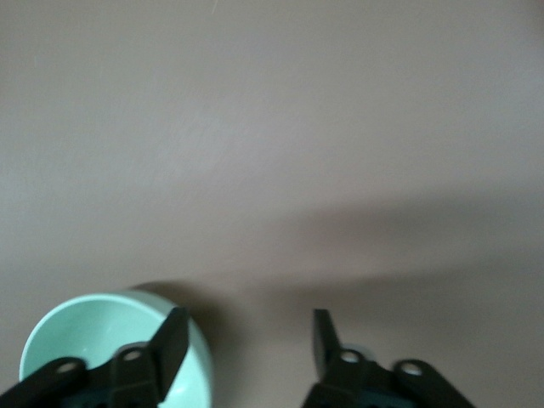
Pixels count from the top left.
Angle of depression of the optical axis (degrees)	81 degrees
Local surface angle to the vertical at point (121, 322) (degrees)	70 degrees
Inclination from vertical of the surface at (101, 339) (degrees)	55 degrees
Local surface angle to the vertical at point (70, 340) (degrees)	33 degrees
